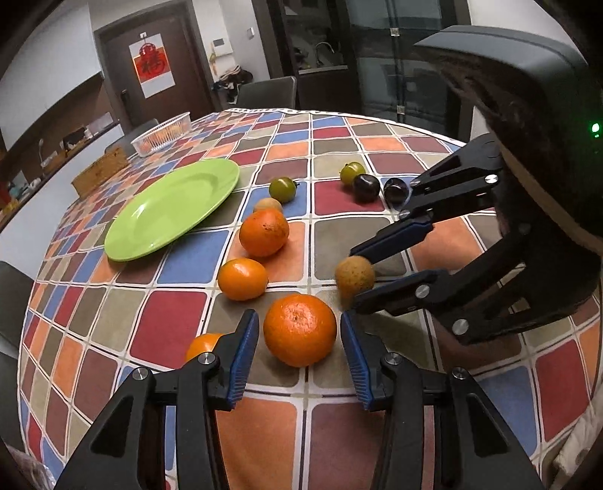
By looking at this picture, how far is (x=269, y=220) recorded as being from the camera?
0.566 feet

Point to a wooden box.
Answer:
(100, 172)

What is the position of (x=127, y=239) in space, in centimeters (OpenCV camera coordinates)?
(-22.6, -2.3, 24.6)

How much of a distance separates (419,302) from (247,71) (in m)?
2.37

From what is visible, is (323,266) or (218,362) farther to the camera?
(323,266)

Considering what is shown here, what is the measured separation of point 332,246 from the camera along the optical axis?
185 mm

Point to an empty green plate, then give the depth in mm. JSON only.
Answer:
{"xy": [169, 207], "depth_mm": 285}

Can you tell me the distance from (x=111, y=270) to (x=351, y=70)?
1573 millimetres

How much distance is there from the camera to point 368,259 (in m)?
0.15

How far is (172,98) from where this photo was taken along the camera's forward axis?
5.413ft

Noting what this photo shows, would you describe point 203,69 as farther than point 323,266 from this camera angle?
Yes

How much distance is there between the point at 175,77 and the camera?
1.53 metres

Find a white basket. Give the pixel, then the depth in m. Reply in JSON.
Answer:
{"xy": [162, 136], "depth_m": 0.619}

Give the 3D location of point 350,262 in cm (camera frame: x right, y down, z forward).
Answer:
(3.1, 0.4, 13.8)

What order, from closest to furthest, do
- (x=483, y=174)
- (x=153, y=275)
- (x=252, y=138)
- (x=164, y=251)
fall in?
(x=483, y=174) → (x=153, y=275) → (x=164, y=251) → (x=252, y=138)

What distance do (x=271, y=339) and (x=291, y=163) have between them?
0.867 ft

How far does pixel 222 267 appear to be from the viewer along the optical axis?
155mm

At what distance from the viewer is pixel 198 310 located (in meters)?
0.17

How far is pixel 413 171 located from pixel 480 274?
21.8 cm

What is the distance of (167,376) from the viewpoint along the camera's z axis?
0.216 feet
